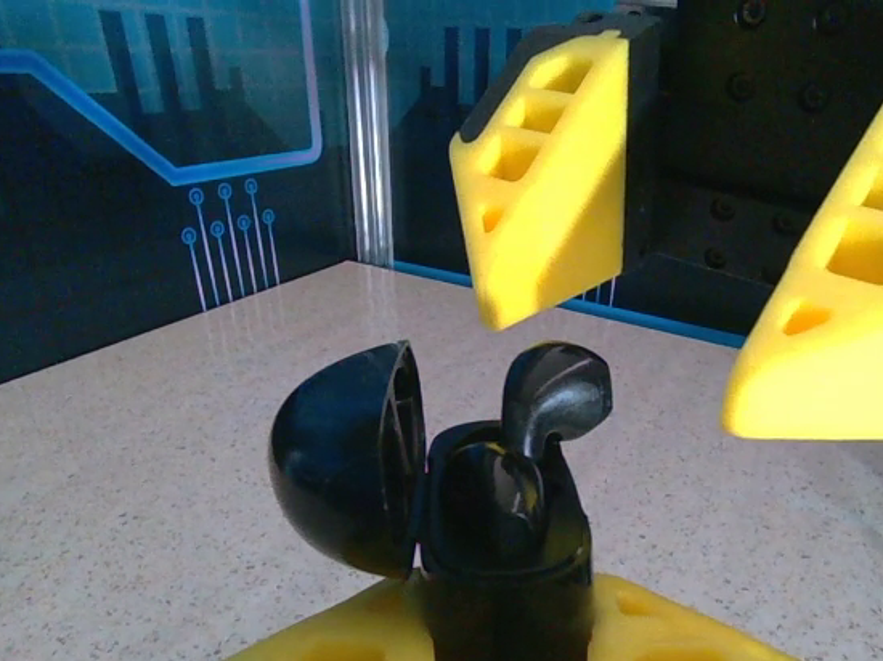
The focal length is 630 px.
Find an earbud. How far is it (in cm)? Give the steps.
Pixel: (559, 381)
Endpoints: (501, 423), (606, 363)
Apparent size = √((606 − 501)² + (423 − 363)²) = 121 px
True size ≈ 1.8 cm
Depth = focal length × true size / apparent size = 630 × 1.8 / 121 = 9.4 cm
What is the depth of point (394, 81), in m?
0.82
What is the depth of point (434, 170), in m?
0.84
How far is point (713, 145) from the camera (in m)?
0.15
